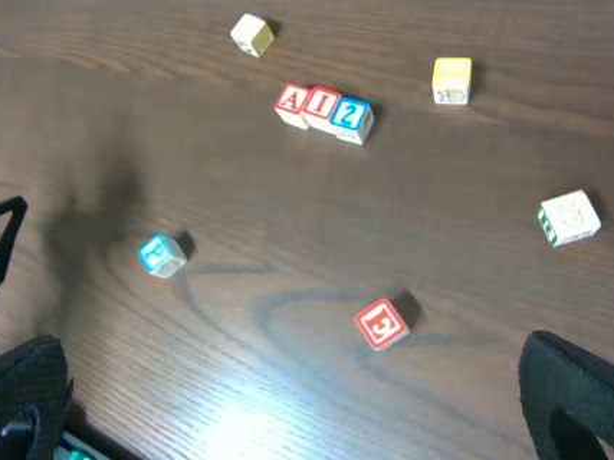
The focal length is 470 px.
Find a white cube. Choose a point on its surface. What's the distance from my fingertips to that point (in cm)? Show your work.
Where the fingertips would meet: at (285, 370), depth ≈ 9.5 cm
White cube: at (570, 222), depth ≈ 33.9 cm
Forward = object depth − fingertip depth = 33.9 − 9.5 = 24.4 cm
Right of the fingertips ≈ 20.8 cm
Down from the fingertips ≈ -1.8 cm
Total distance = √(forward² + right² + down²) = √(24.4² + 20.8² + (-1.8)²) = 32.1 cm
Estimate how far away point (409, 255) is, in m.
0.401
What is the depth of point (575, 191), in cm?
37.1
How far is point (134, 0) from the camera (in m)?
0.638
